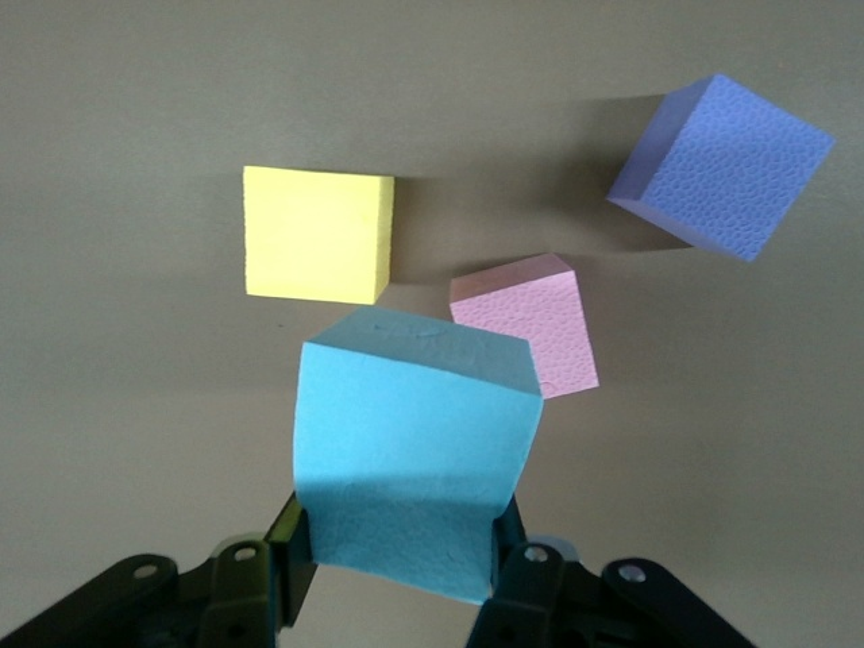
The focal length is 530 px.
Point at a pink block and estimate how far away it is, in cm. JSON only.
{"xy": [527, 297], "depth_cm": 24.3}
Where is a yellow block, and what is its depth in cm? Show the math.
Location: (316, 226)
Edge pixels: (310, 298), (320, 173)
Apparent span = √((320 - 310)² + (298 - 173)²) = 125 px
Real span ≈ 5.8 cm
Depth = focal length · real span / apparent span = 530 · 5.8 / 125 = 24.6 cm
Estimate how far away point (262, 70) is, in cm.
27.6
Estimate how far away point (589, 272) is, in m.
0.30
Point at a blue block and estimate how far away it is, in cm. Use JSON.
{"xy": [716, 172], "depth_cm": 22.7}
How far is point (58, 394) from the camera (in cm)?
33.4
